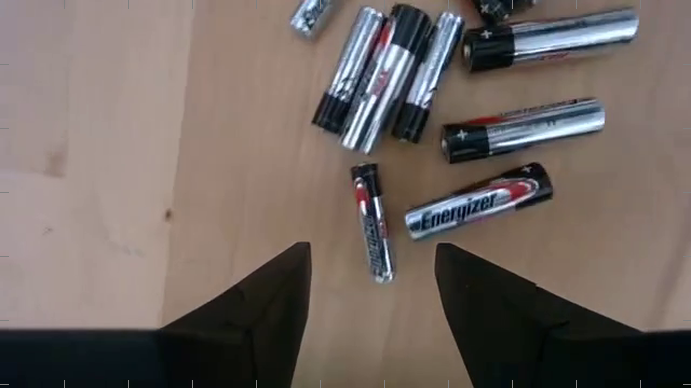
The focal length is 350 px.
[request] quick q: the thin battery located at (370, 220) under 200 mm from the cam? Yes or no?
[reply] Yes.
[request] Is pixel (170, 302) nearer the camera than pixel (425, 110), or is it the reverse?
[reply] Pixel (425, 110).
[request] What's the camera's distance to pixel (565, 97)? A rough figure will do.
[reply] Approx. 121 mm.
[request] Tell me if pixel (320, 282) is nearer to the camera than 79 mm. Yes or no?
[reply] No.
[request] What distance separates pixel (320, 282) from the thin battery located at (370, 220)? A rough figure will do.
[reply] Approx. 35 mm.
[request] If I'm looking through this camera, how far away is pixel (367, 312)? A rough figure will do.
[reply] Approx. 138 mm.
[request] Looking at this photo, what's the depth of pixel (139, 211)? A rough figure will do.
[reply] Approx. 142 mm.
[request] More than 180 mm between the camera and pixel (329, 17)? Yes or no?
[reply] No.
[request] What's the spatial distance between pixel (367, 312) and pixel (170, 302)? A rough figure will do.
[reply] Approx. 83 mm.
